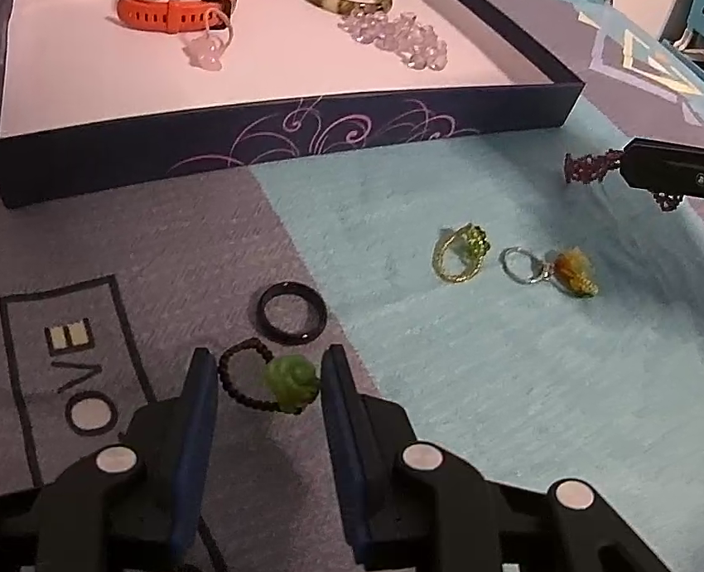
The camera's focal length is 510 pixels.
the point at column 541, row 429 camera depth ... 6.3 in
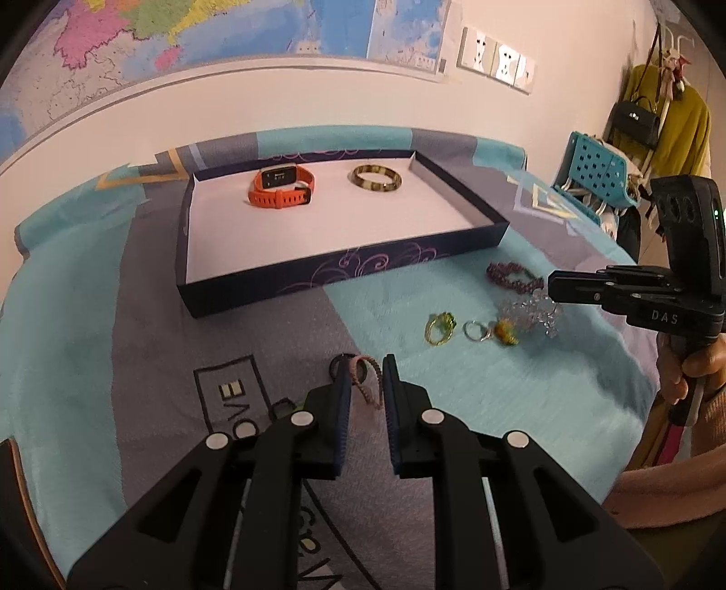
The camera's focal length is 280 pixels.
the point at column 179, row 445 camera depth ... 4.3 in
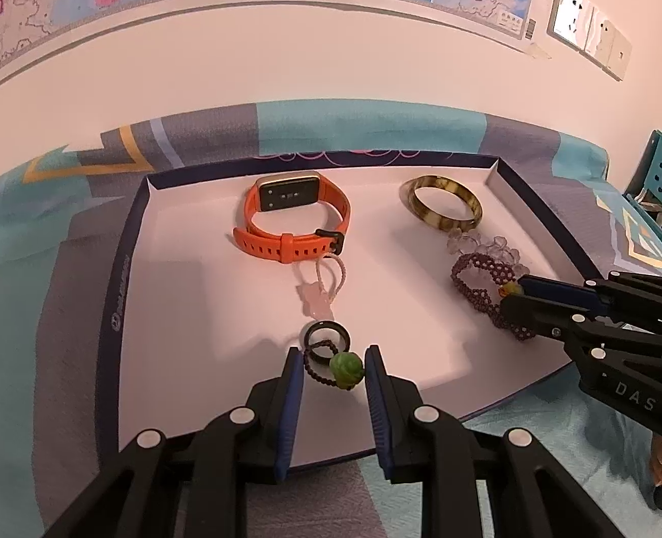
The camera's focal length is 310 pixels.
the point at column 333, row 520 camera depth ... 3.8 in
